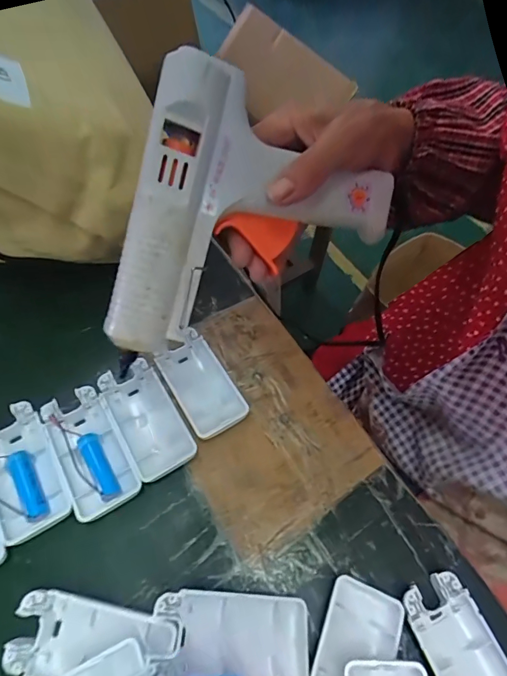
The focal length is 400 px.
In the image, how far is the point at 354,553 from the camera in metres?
0.28

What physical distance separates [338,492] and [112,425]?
179 millimetres

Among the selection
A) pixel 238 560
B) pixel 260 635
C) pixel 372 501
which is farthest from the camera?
pixel 372 501

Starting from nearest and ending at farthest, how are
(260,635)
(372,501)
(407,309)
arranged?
1. (260,635)
2. (372,501)
3. (407,309)

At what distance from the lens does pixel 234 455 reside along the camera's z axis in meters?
0.31

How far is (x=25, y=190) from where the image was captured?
279 mm

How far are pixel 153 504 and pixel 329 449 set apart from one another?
0.14 metres

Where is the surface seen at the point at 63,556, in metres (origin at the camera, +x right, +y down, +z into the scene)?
(-0.128, 0.147, 0.268)

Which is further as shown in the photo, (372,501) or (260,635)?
(372,501)

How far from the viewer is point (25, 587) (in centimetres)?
25.9

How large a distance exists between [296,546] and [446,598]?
0.331 ft

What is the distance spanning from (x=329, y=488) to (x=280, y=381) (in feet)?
0.31

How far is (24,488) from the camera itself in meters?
0.27

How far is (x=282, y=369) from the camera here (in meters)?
0.35

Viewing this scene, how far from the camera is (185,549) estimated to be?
0.900ft

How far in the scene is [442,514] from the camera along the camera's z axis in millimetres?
391

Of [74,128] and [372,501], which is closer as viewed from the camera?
[74,128]

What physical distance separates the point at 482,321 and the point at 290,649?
256 millimetres

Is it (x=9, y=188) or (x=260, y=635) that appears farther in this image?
(x=9, y=188)

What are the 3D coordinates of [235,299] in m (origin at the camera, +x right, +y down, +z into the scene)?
(-0.017, -0.038, 0.386)

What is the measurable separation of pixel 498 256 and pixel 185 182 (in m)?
0.21

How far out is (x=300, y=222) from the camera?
26.6 centimetres

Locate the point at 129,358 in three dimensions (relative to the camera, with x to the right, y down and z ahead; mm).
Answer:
(-79, 13, 253)
